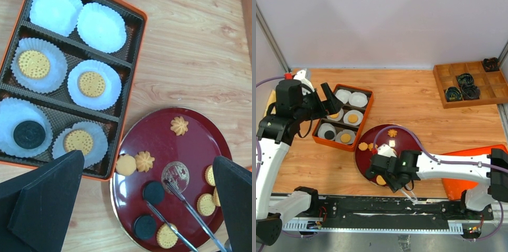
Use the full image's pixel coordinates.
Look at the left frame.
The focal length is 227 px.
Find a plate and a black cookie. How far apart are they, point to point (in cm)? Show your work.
Plate: pixel (157, 139), depth ≈ 47.4 cm
Black cookie: pixel (153, 192), depth ≈ 45.2 cm
Difference in the image plane ≈ 10.4 cm
Depth difference = 47.4 - 45.2 = 2.2 cm
Total distance = sqrt(difference in the image plane^2 + depth difference^2) = sqrt(10.4^2 + 2.2^2) = 10.6 cm
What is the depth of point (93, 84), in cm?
41.2
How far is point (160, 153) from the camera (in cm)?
47.4
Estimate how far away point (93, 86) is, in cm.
41.2
